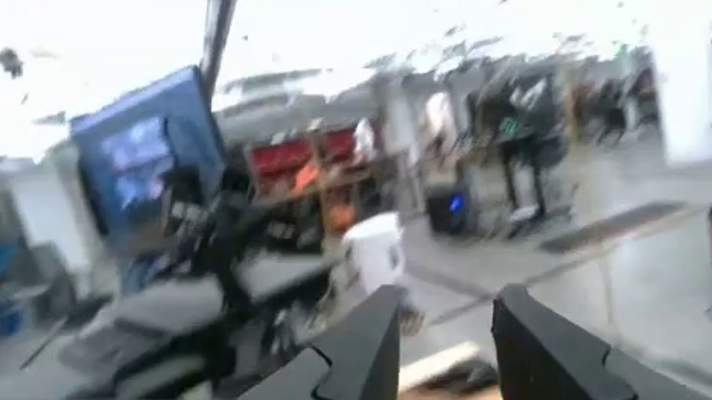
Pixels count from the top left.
(1) What's the camera's distance to the point at [577, 123], in centimetres?
Solution: 527 cm
(2) Give an estimate of the distance between the point at [195, 338] and the point at [19, 133]. I need it in centimetres.
Solution: 451 cm
(3) How far into the scene is the point at [26, 215], counting from the camera, in centimetres?
Solution: 466 cm
(4) Need depth of the point at [507, 161] from the camera. I need it in centimetres.
Solution: 505 cm
(5) Please tell me whether the point at [432, 359] or the point at [19, 133] is farther from the camera.
Solution: the point at [19, 133]
(6) What is the distance between the point at [432, 359] and the point at [26, 215], measured point to point, in centimetres?
Solution: 486 cm
